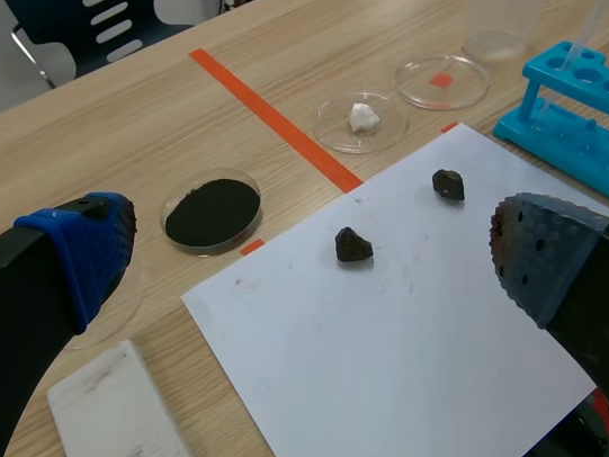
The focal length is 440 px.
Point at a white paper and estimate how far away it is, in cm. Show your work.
Location: (401, 366)
Edges: (358, 189), (520, 456)
Size in pixels = √((520 - 358)² + (456 - 189)²) = 312 px
True size ≈ 21.3 cm
Depth = focal length × true size / size in pixels = 440 × 21.3 / 312 = 30.0 cm
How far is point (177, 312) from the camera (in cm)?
32.3
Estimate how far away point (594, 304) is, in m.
0.080
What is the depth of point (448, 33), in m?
0.515
